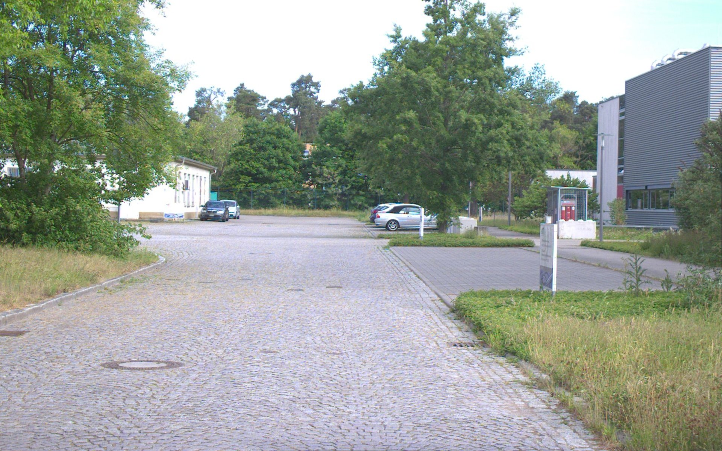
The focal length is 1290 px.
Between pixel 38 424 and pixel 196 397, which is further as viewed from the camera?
pixel 196 397

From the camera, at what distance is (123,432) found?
8.75 m

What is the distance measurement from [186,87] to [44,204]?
4027mm

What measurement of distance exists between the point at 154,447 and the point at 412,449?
5.35ft

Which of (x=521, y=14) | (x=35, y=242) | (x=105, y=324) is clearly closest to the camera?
(x=105, y=324)

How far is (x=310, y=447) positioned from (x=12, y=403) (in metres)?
3.14

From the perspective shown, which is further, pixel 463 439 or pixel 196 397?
pixel 196 397

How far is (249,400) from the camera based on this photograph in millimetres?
10294

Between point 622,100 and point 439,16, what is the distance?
23551mm

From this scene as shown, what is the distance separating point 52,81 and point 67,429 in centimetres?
2307

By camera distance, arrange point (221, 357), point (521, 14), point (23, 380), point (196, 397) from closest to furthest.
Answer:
point (196, 397) < point (23, 380) < point (221, 357) < point (521, 14)

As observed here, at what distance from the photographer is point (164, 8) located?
95.6 ft

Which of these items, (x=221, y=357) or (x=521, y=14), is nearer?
(x=221, y=357)

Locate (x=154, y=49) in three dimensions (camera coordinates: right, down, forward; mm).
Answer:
(-4631, -3882, 29249)

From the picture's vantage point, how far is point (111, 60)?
2675 cm

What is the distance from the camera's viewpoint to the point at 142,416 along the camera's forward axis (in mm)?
9407

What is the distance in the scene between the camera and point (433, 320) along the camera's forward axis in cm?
1848

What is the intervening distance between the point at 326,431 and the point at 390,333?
24.6 feet

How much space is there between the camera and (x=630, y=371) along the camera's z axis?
419 inches

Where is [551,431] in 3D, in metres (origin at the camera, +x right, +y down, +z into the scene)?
(1.37, 1.48, 9.14)

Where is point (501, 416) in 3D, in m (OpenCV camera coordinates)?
(1.09, 1.48, 9.79)

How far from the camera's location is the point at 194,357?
13205 millimetres

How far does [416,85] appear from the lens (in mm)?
54028
